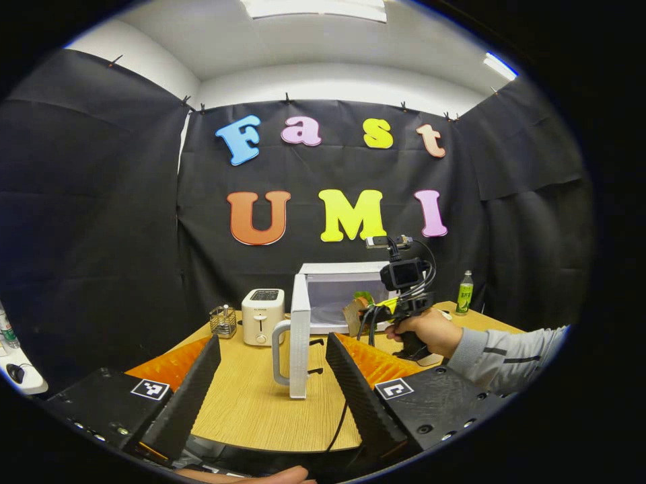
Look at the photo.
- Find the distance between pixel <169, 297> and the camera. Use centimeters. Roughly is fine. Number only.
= 75
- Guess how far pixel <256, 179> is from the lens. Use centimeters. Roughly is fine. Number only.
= 100
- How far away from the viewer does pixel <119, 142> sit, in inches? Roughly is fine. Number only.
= 19
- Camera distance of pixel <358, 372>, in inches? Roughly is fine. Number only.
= 4
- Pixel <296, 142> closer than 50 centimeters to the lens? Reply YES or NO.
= NO
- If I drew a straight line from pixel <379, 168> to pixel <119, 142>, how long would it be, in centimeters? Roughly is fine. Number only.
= 128
